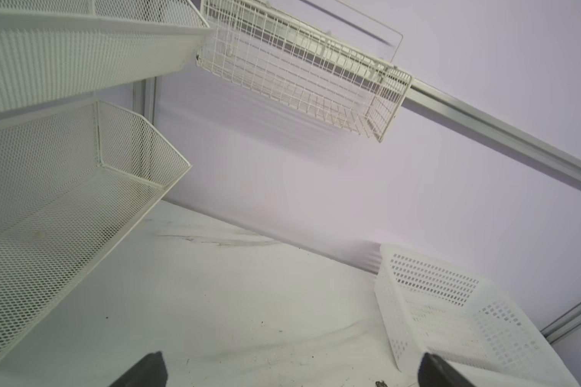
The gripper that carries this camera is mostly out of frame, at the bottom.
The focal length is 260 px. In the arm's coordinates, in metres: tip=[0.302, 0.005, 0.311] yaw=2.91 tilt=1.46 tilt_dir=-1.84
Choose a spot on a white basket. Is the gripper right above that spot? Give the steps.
White basket: at (50, 181)
Going straight down, the gripper lands: below the picture
Gap right in the picture ≈ -0.265 m
Gap up in the picture ≈ 0.245 m
Picture right, in the arm's axes = (cos(yaw), sin(yaw)) = (cos(2.91), sin(2.91)) = (-0.973, 0.230)
Picture up, in the arm's axes = (-sin(yaw), cos(yaw)) = (-0.230, -0.973)
Move = gap right × picture right + gap up × picture up = -0.265 × (-0.973, 0.230) + 0.245 × (-0.230, -0.973) = (0.201, -0.299) m
Goal = tip + move = (0.302, 0.005) + (0.201, -0.299) = (0.503, -0.294) m
Length of the move = √(0.201² + (-0.299)²) = 0.360 m
Lined up (within 0.02 m)? 0.360 ≥ 0.02, so no
